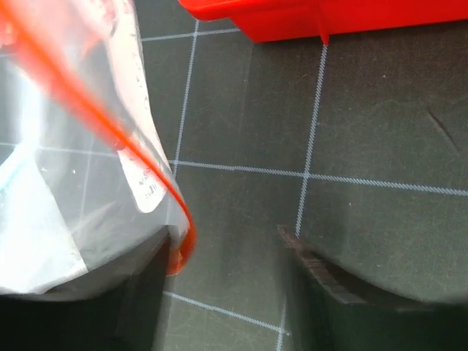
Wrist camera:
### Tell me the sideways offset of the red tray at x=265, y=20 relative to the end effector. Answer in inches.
Estimate: 1.0 inches to the right.

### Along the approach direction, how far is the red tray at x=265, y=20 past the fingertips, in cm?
It's 12.8 centimetres.

